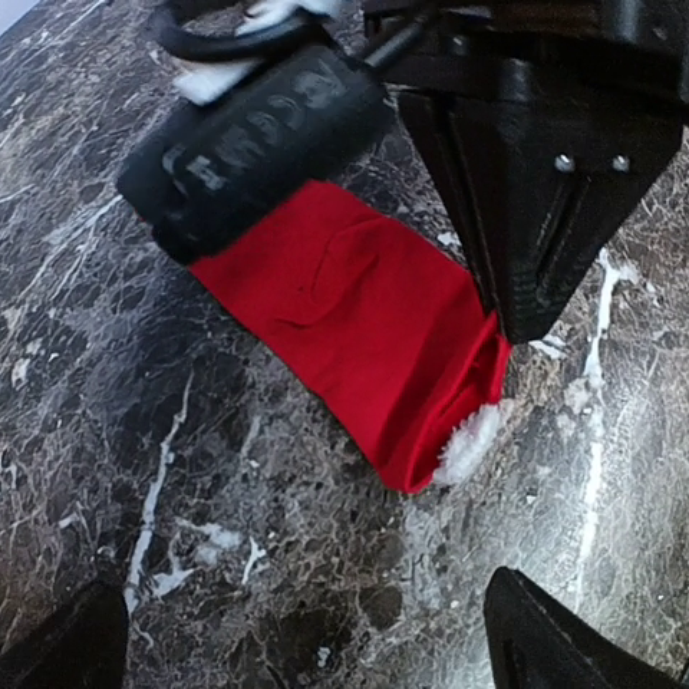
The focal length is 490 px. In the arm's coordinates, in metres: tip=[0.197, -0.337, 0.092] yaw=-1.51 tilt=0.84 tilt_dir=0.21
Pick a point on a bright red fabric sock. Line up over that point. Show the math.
Bright red fabric sock: at (372, 316)
Spot straight below the gripper: (342, 578)
Error right in the image ≈ 0.016 m
Error up in the image ≈ 0.099 m
Image right, in the arm's axes = (cos(yaw), sin(yaw)) = (cos(-1.51), sin(-1.51)) = (0.061, -0.998)
Image up, in the arm's axes = (-sin(yaw), cos(yaw)) = (0.998, 0.061)
Move = error right × image right + error up × image up = 0.016 × (0.061, -0.998) + 0.099 × (0.998, 0.061) = (0.100, -0.010) m
New position = tip + move = (0.197, -0.337) + (0.100, -0.010) = (0.297, -0.347) m
Length of the move = √(0.100² + (-0.010)²) = 0.100 m
Lined up before the move (within 0.02 m)? 0.100 ≥ 0.02, so no
